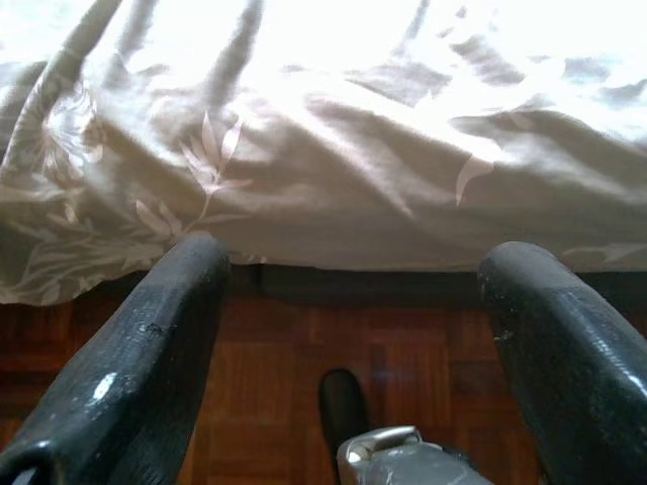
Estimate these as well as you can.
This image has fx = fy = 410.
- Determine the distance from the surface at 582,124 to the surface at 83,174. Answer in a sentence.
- They're about 328 mm apart.
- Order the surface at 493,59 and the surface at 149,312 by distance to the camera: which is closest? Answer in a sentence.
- The surface at 149,312 is in front.
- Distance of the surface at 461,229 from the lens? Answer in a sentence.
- Its depth is about 301 mm.
